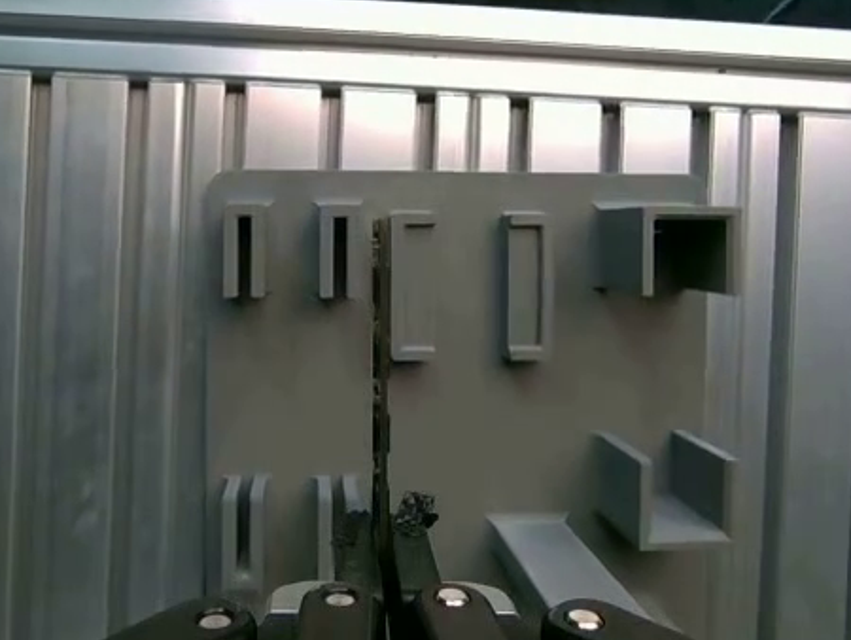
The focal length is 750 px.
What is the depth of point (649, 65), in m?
0.322
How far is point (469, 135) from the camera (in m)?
0.313
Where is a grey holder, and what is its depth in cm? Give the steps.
Pixel: (683, 515)
Opposite edges: (596, 490), (732, 490)
Size in the image = 732 - 596 = 136 px
Real size: about 5.0 cm
Depth = focal length * real size / size in the image = 750 * 5.0 / 136 = 27.6 cm
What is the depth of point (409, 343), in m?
0.295
